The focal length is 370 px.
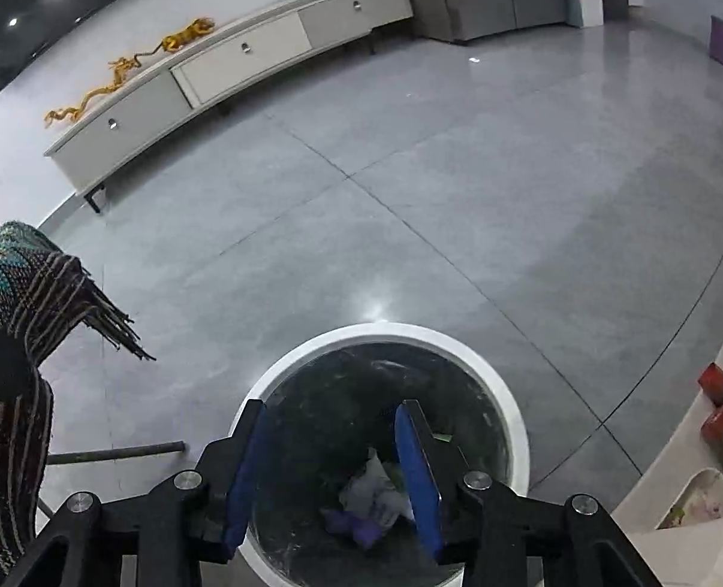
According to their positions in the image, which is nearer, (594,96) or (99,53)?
(594,96)

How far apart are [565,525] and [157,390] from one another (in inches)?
30.85

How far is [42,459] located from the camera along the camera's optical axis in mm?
174

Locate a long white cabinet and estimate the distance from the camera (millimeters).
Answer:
[234, 63], 1294 millimeters

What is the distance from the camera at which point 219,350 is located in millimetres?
695

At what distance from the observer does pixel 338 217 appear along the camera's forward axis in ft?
2.777

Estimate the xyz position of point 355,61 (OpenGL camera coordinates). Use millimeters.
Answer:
(-6, 1140, -1557)

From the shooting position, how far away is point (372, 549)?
35.0 centimetres

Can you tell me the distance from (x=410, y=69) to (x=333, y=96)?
36.0cm

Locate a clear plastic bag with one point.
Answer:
[375, 491]

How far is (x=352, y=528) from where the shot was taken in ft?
1.221

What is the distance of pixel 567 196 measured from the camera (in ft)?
2.373

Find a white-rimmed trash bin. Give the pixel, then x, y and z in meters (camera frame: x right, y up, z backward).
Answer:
(384, 330), at (0.020, -0.033, -0.324)

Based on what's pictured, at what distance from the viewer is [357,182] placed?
911 millimetres

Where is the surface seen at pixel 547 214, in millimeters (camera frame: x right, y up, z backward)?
(396, 172, -706)

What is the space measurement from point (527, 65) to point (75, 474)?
200.5 centimetres

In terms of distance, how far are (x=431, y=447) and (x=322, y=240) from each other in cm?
74.0

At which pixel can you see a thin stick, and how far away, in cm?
(114,452), 48.1 cm

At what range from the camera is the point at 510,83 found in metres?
1.111

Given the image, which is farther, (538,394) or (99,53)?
(99,53)

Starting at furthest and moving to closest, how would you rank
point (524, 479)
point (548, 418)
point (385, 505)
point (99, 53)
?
point (99, 53)
point (548, 418)
point (385, 505)
point (524, 479)

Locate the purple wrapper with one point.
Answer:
(360, 529)
